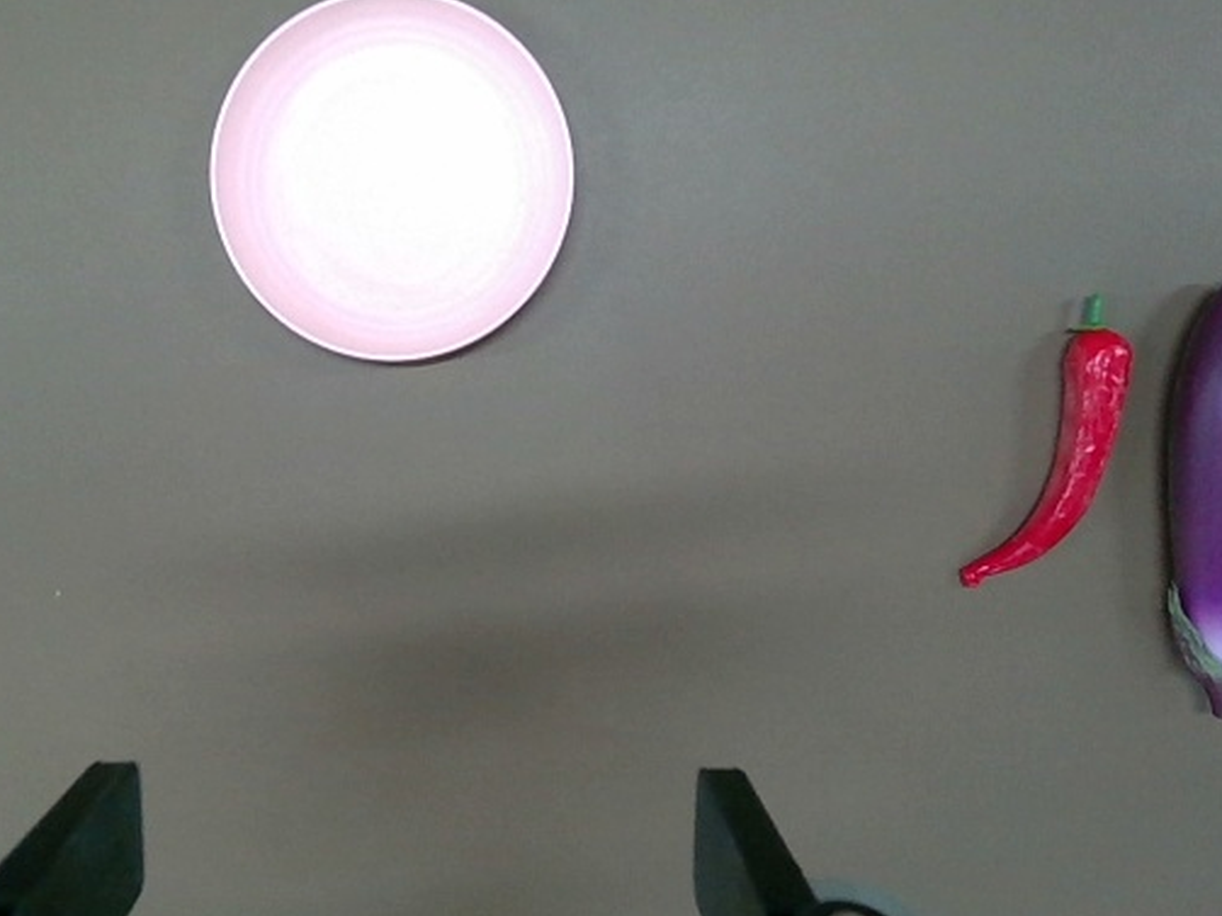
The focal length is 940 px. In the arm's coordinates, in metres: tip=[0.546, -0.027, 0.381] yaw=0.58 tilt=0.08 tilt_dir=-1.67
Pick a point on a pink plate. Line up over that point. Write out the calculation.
Pink plate: at (389, 159)
Spot straight below the gripper: (496, 439)
Gap right in the image: about -0.056 m
Gap up in the image: about 0.159 m
Image right, in the arm's axes = (cos(yaw), sin(yaw)) = (cos(0.58), sin(0.58)) = (0.836, 0.548)
Image up, in the arm's axes = (-sin(yaw), cos(yaw)) = (-0.548, 0.836)
Move = gap right * image right + gap up * image up = -0.056 * (0.836, 0.548) + 0.159 * (-0.548, 0.836) = (-0.134, 0.102) m
Goal = tip + move = (0.546, -0.027) + (-0.134, 0.102) = (0.412, 0.075) m
Length of the move = sqrt((-0.134)^2 + 0.102^2) = 0.168 m
Lined up already (within 0.02 m)? 0.168 >= 0.02, so no
